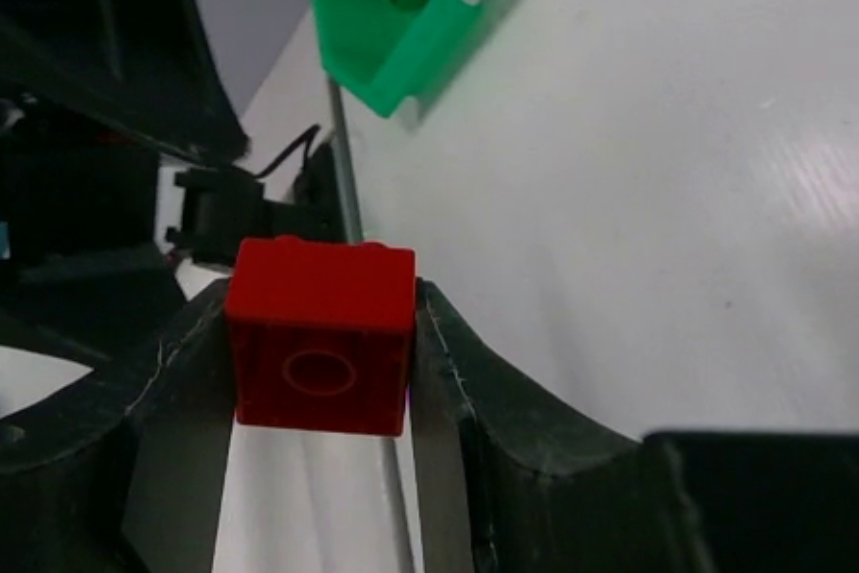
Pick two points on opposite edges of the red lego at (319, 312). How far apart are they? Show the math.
True size ≈ 3.5 cm
Opposite edges: (311, 430), (325, 246)
Apparent size = sqrt((325 - 311)^2 + (430 - 246)^2) = 185 px
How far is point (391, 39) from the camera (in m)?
0.657
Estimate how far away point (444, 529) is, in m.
0.081
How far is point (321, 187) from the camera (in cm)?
71.6
